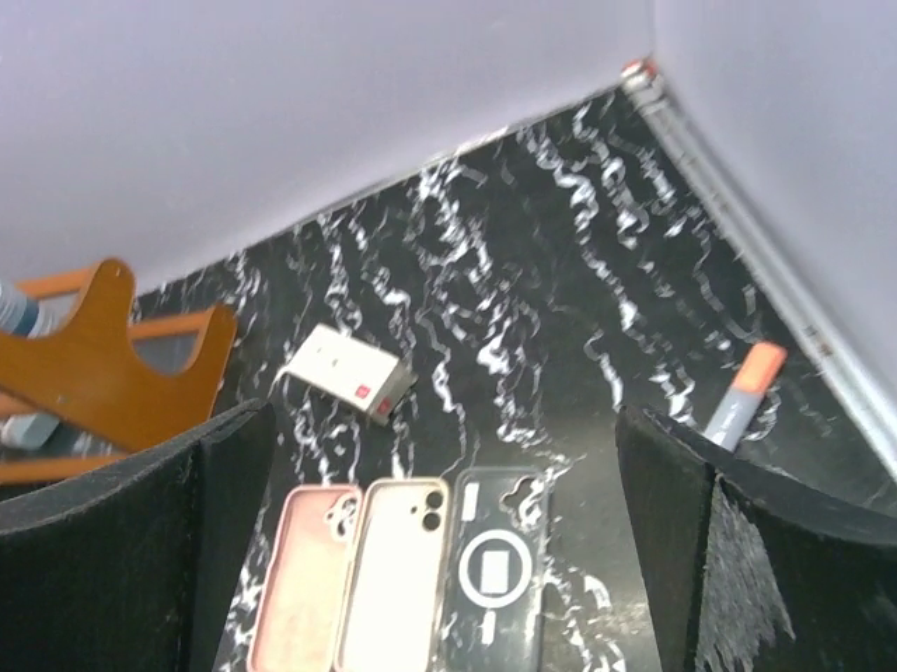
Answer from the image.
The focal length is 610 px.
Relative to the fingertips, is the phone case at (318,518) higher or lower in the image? lower
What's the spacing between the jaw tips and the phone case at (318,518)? 41.4 centimetres
